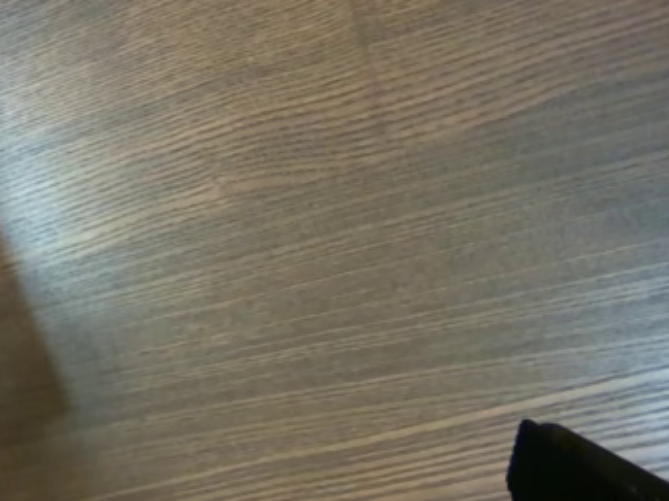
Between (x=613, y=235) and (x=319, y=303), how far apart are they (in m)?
0.123

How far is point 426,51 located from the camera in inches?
10.39

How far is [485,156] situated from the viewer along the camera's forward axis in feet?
0.895

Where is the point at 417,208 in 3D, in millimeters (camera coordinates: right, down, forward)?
(34, -18, 277)

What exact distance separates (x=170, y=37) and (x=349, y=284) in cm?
13.3

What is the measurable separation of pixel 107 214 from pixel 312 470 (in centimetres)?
15.3

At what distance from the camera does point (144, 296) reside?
28.6 centimetres

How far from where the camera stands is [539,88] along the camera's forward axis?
267 millimetres

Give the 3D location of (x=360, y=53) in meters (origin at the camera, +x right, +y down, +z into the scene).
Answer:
(0.010, -0.082, 0.264)

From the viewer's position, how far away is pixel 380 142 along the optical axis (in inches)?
10.69

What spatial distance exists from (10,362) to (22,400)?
0.068 feet

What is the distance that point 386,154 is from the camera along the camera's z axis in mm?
273

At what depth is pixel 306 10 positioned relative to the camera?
260 mm

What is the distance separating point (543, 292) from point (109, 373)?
19.9 cm

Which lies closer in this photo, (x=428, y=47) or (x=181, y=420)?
(x=428, y=47)

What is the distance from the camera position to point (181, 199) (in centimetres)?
27.7

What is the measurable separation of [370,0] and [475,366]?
162 mm

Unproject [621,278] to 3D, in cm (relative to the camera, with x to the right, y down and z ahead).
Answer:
(11.6, 1.1, 28.3)

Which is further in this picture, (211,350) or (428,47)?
(211,350)

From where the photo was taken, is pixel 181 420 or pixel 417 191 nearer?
pixel 417 191

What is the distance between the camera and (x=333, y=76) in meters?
0.266
